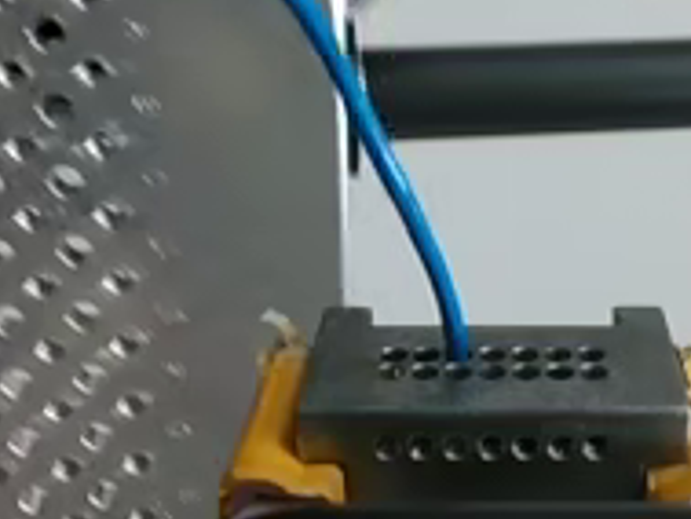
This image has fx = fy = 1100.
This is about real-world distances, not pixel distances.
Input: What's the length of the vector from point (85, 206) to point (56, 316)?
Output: It's about 0.034 m.
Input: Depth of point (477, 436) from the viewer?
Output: 0.114 m from the camera.
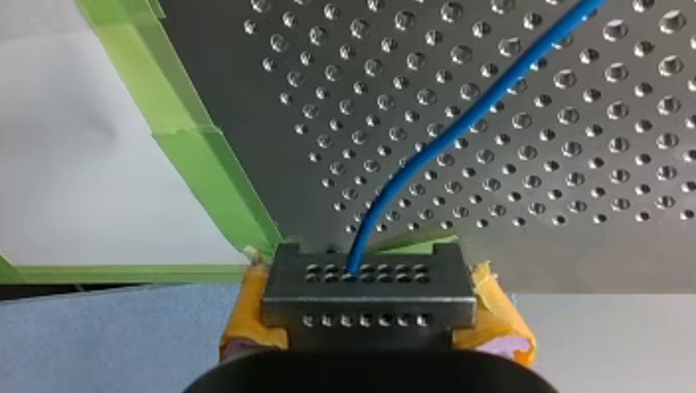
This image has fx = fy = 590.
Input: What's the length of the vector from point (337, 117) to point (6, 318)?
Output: It's about 0.408 m.
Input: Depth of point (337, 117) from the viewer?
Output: 0.301 m from the camera.
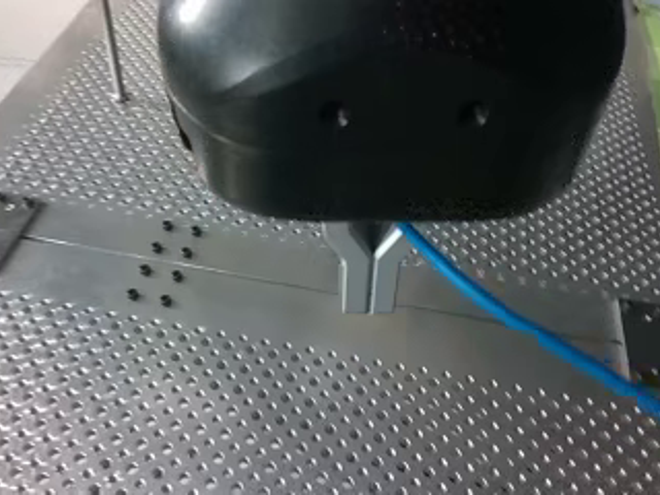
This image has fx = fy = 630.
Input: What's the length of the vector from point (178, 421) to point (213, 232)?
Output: It's about 0.207 m.
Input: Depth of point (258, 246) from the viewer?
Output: 0.621 m from the camera.
